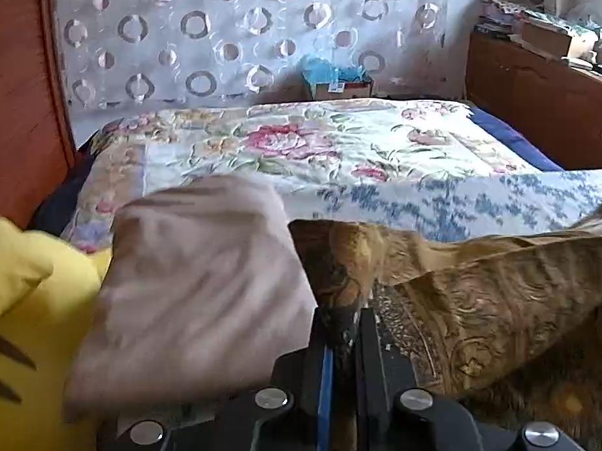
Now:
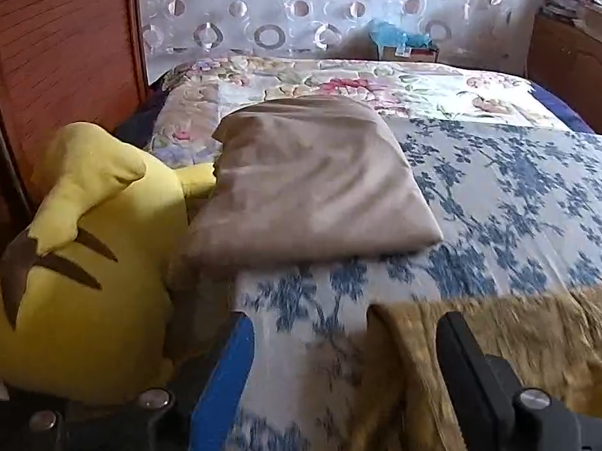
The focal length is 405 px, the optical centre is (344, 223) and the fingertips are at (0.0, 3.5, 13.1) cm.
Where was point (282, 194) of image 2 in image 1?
[157, 324]
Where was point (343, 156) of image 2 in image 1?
[226, 267]
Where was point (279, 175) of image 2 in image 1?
[157, 297]
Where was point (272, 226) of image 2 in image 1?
[145, 369]
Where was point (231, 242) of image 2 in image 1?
[104, 391]
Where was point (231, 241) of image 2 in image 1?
[104, 390]
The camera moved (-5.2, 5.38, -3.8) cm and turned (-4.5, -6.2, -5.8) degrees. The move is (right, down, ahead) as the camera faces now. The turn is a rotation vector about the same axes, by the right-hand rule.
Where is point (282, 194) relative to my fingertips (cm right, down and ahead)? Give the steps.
Match in image 1: (157, 324)
Lens distortion: too large to triangulate
Depth ≈ 28.0 cm
Right of the camera = (x − centre x) × depth / focal length = (282 − 344) × 28.0 / 405 = -4.3 cm
Down from the camera = (y − centre y) × depth / focal length = (194 − 223) × 28.0 / 405 = -2.0 cm
Offset = (right, down, depth) − fingertips = (-4.3, -2.0, 28.0) − (0.0, 3.5, 13.1) = (-4.3, -5.5, 14.9) cm
Between the fingers? no
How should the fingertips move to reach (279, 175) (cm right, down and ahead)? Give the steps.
Match in image 1: (157, 297)
Lens distortion: too large to triangulate
Depth ≈ 29.5 cm
Right of the camera = (x − centre x) × depth / focal length = (279 − 344) × 29.5 / 405 = -4.7 cm
Down from the camera = (y − centre y) × depth / focal length = (175 − 223) × 29.5 / 405 = -3.5 cm
Offset = (right, down, depth) − fingertips = (-4.7, -3.5, 29.5) − (0.0, 3.5, 13.1) = (-4.7, -7.0, 16.4) cm
Between the fingers? no
